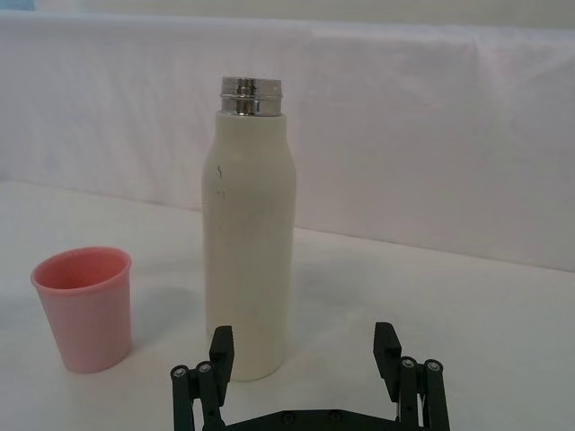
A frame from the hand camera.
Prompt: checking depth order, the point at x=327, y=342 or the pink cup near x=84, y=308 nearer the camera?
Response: the pink cup near x=84, y=308

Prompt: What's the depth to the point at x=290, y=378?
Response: 286 millimeters

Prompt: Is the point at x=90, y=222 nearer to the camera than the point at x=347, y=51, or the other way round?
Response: the point at x=347, y=51

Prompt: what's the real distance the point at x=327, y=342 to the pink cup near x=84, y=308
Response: 203 millimeters

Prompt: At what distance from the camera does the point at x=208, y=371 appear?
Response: 145 millimeters

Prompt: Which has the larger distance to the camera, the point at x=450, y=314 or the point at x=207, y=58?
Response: the point at x=207, y=58

